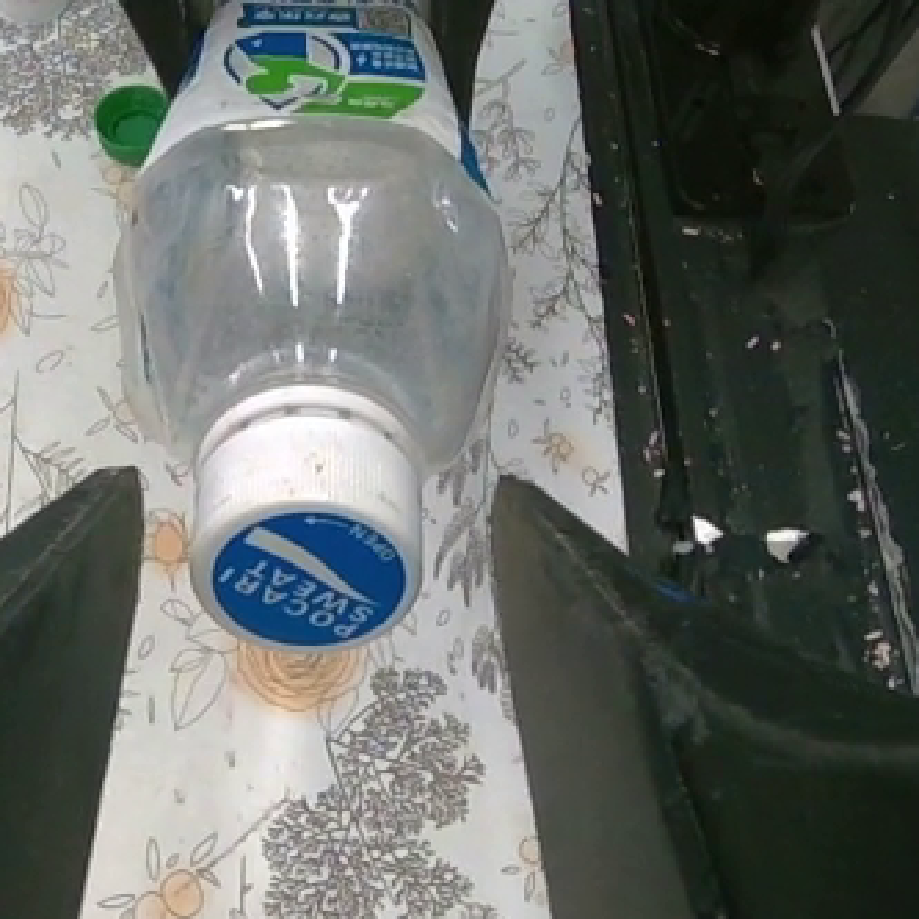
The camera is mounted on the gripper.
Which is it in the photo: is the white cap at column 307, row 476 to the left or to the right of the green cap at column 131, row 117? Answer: Right.
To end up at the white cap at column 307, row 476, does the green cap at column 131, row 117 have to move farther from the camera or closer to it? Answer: Closer.
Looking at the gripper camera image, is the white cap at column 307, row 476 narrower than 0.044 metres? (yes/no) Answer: Yes.
